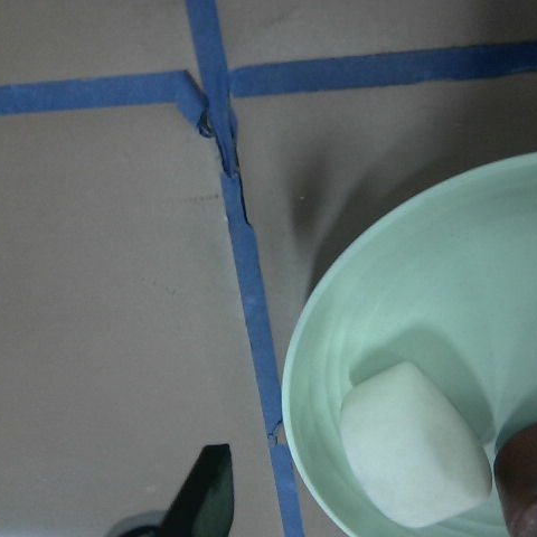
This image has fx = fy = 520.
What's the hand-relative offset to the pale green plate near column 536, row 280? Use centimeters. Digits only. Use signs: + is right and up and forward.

5.5, 5.1, 3.1

